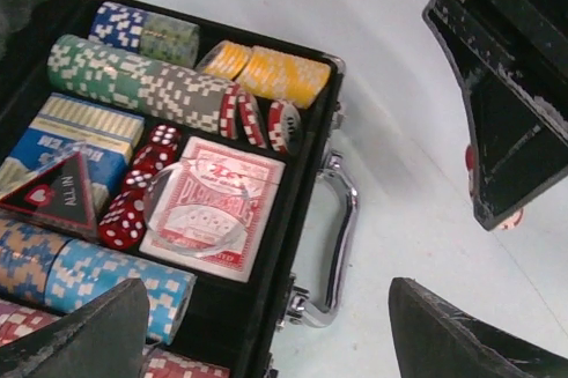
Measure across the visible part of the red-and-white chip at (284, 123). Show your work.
True span: about 3.6 cm
Edge pixels: (284, 101), (284, 153)
Apparent span = 153 - 101 = 52 px
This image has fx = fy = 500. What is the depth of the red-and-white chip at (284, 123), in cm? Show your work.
Distance = focal length * true span / apparent span = 500 * 3.6 / 52 = 34.6 cm
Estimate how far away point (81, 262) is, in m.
0.252
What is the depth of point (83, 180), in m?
0.290
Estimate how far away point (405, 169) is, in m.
0.371
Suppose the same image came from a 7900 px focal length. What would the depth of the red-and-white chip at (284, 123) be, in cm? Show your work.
Distance = focal length * true span / apparent span = 7900 * 3.6 / 52 = 546.9 cm
